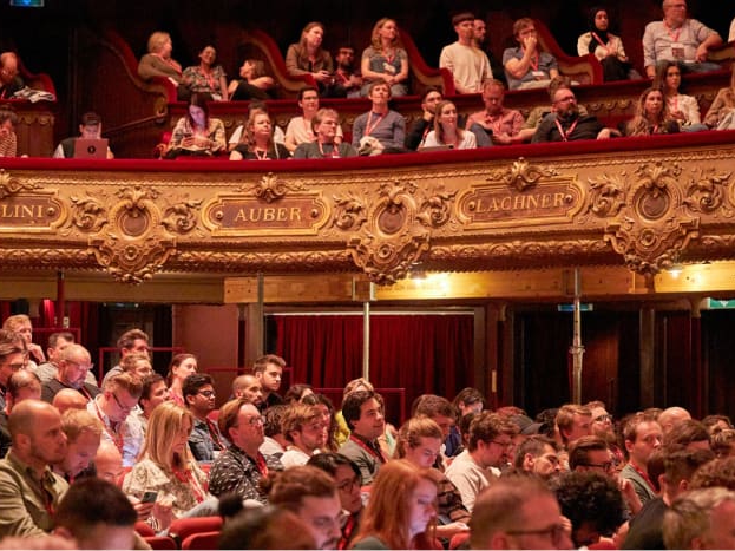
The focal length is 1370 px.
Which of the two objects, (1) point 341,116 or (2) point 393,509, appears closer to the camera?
(2) point 393,509

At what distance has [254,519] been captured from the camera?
3.01m

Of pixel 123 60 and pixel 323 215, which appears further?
pixel 123 60

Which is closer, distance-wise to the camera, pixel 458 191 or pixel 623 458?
pixel 623 458

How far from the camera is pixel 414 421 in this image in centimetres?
583

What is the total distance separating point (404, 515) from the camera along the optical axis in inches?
160

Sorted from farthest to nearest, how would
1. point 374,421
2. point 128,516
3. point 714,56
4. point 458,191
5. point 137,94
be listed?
1. point 137,94
2. point 714,56
3. point 458,191
4. point 374,421
5. point 128,516

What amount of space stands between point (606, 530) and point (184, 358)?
3.55 metres

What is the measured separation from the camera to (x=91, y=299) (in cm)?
1211

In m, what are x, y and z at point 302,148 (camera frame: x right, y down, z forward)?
(-0.48, -0.94, 10.15)

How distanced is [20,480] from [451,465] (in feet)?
7.78

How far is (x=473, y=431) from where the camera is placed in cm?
605

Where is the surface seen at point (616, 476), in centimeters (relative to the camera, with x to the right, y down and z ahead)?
(106, 86, 586)

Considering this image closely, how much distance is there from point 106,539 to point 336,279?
316 inches

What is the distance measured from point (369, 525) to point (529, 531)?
0.86 m

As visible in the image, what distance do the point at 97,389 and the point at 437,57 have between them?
23.6 feet

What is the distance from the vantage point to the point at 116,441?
21.3ft

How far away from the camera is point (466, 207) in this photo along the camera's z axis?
9215mm

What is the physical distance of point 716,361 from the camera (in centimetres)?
1150

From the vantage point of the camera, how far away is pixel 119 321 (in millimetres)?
13578

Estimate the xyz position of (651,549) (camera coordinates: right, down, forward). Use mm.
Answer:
(874, 841, 4217)

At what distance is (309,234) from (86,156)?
1.92 m

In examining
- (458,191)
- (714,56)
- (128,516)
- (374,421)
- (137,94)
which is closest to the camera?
(128,516)
